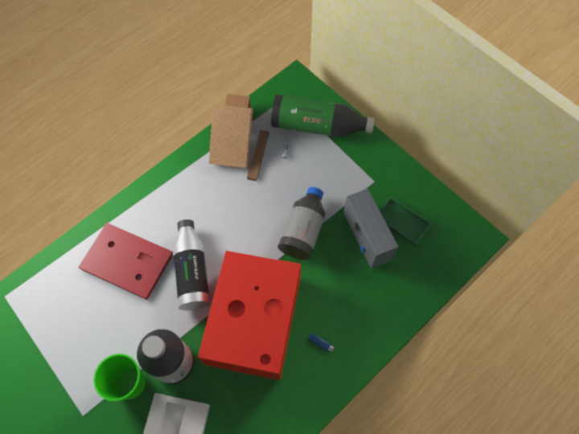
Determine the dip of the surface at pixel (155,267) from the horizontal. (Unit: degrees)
0 degrees
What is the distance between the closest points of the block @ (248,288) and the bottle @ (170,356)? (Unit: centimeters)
1.9 cm
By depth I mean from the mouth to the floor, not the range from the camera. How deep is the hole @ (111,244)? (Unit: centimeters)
0.8 cm
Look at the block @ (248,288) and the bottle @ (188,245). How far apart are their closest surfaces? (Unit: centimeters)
1.3 cm
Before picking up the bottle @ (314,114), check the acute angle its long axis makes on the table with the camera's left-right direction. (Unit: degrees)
11 degrees
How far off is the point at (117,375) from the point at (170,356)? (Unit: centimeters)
15.1 cm
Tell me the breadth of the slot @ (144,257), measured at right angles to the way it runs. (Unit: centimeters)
1.4 cm
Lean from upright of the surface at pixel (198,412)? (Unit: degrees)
90 degrees
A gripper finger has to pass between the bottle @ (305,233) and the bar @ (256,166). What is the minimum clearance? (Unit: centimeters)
9.6 cm
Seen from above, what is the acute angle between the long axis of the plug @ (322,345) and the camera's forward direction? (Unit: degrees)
58 degrees
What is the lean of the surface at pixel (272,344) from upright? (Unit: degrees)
90 degrees
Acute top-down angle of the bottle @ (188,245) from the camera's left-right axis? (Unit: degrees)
80 degrees
